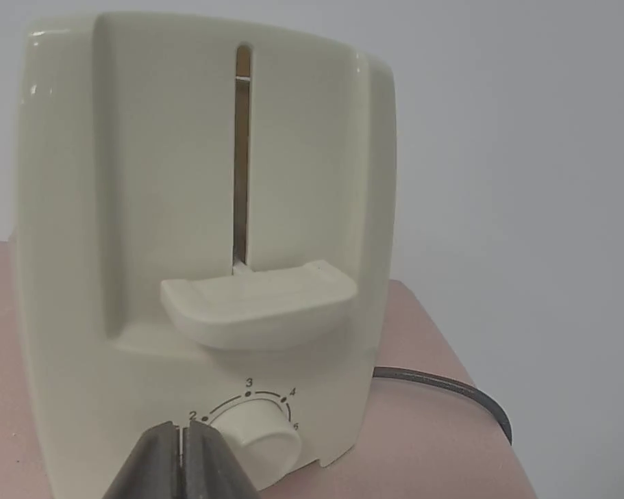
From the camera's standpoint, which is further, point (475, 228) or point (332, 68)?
point (475, 228)

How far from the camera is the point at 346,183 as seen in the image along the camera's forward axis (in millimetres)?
113

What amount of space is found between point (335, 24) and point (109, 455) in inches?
14.29

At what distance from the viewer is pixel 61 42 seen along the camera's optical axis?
5.5cm

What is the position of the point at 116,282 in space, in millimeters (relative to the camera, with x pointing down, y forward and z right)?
(8, 75, -46)

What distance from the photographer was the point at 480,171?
0.357 metres

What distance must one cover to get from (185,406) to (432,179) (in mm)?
329

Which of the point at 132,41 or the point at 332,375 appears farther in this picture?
the point at 332,375

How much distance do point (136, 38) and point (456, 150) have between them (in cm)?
34.1

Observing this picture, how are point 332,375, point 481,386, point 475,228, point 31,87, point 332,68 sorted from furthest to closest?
point 481,386, point 475,228, point 332,375, point 332,68, point 31,87

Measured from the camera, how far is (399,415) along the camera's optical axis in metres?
0.188

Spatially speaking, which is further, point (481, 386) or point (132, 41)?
point (481, 386)

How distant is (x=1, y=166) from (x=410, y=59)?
48.5 cm

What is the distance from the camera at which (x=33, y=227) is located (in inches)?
2.39

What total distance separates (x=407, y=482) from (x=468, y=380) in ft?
0.333

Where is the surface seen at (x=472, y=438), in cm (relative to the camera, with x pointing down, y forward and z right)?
(9.5, 17.5, 8.8)

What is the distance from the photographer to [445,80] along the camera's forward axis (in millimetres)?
329

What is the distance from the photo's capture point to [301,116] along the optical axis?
0.098m

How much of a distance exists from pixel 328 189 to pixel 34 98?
0.083 metres

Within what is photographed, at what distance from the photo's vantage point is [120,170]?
7.0 centimetres

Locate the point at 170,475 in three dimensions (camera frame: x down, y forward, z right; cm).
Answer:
(4.9, 6.4, -2.7)

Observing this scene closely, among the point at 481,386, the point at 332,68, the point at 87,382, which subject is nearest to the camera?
the point at 87,382

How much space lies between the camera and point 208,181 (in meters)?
0.084
